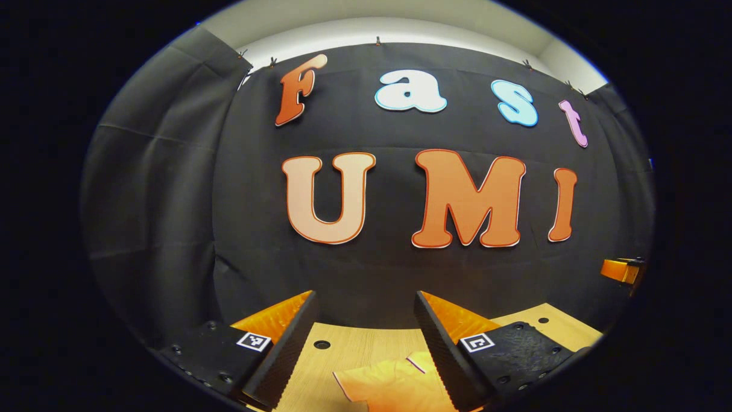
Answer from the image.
Compute the depth of the surface at (332, 85) in camera coordinates.
57.3 cm
Which is the far one, the surface at (432, 248) or the surface at (302, 119)?
the surface at (302, 119)
how far away is the surface at (497, 163) from the camera in this shot
42.2 cm
Quick one: depth of the surface at (422, 240)?
52.1 cm
Can you tell how far the surface at (266, 276) is from the camera?
60.4 cm
Where along the depth axis is the surface at (526, 205), counting from the camera?
41.2 cm
Determine the distance from the surface at (302, 119) to the surface at (497, 163).
65.2 cm
If you measured straight from the surface at (332, 85) to the surface at (266, 276) with a ruler, what would you get?
83.5 cm
